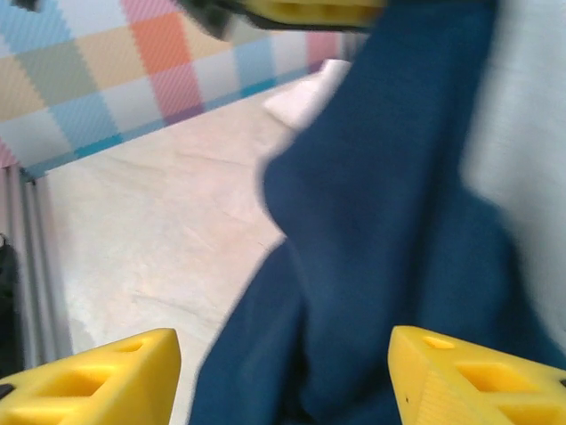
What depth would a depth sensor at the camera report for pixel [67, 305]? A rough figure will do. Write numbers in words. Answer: thirty-nine centimetres
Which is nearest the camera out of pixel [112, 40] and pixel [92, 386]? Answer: pixel [92, 386]
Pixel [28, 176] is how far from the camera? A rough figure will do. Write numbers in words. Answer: fifty-nine centimetres
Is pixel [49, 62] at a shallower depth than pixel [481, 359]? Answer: no
